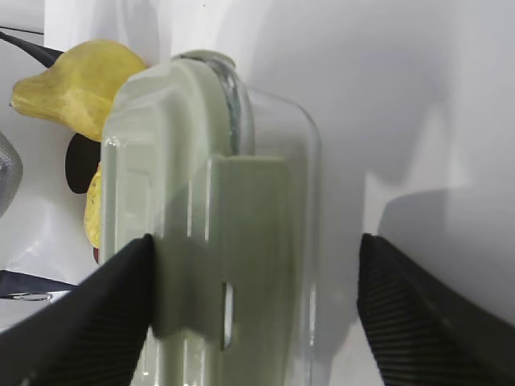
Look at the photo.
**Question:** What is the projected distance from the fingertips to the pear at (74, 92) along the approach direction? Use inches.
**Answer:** Roughly 7.0 inches ahead of the tips.

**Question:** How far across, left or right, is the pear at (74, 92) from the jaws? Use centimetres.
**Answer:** Maybe 12.2 centimetres to the left.

